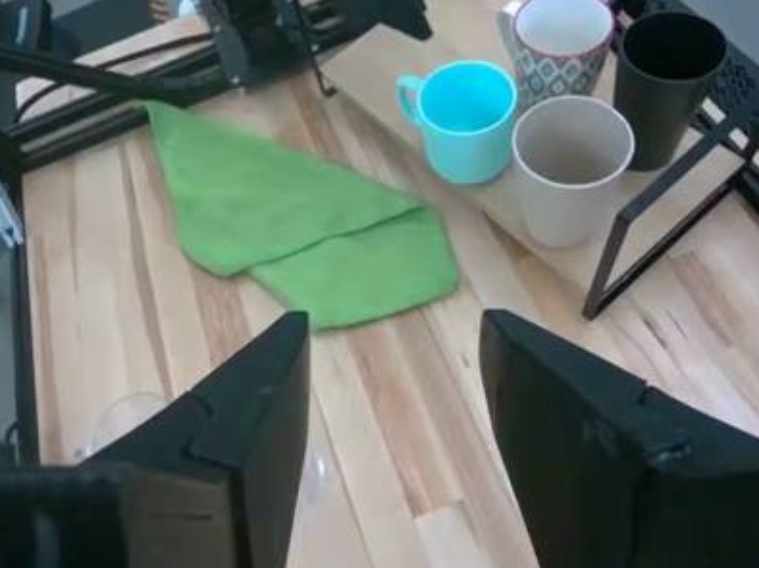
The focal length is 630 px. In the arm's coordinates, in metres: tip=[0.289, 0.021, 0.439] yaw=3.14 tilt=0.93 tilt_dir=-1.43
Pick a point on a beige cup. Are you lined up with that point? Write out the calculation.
Beige cup: at (571, 133)
Where the gripper would land, going straight down: (456, 550)
Error right in the image ≈ 0.123 m
Error up in the image ≈ 0.285 m
Image right, in the arm's axes = (cos(yaw), sin(yaw)) = (cos(3.14), sin(3.14)) = (-1.000, 0.002)
Image up, in the arm's axes = (-sin(yaw), cos(yaw)) = (-0.002, -1.000)
Move = error right × image right + error up × image up = 0.123 × (-1.000, 0.002) + 0.285 × (-0.002, -1.000) = (-0.124, -0.285) m
Goal = tip + move = (0.289, 0.021) + (-0.124, -0.285) = (0.165, -0.264) m
Distance to move = √((-0.124)² + (-0.285)²) = 0.311 m
Lined up (within 0.02 m)? 0.311 ≥ 0.02, so no
